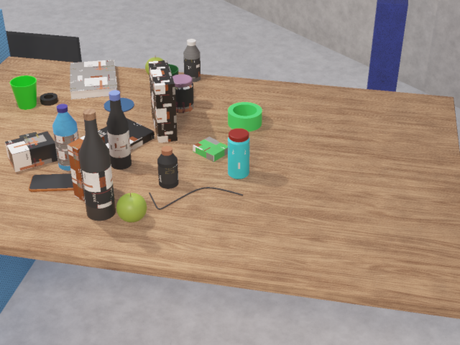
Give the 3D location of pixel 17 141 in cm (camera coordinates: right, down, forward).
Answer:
(-61.2, -9.0, 208.8)

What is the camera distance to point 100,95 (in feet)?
8.038

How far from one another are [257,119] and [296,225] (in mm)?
500

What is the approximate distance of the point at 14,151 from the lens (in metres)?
2.042

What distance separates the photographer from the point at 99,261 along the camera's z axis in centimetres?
174.9

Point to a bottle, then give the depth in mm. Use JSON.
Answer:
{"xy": [167, 168], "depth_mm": 1959}

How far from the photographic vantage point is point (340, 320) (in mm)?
2861

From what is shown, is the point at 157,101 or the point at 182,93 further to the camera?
the point at 182,93

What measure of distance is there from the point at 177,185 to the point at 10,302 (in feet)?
4.263

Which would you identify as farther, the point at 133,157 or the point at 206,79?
the point at 206,79

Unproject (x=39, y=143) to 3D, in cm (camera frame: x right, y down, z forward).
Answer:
(-54.8, -8.4, 207.8)

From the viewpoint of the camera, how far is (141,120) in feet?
7.599

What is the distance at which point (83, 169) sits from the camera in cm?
179.6

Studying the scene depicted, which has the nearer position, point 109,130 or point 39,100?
point 109,130

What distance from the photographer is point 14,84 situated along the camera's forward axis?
2368 mm

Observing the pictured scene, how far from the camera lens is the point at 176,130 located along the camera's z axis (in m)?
2.188

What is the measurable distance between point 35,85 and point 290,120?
2.737ft

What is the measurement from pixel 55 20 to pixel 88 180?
3.987 m
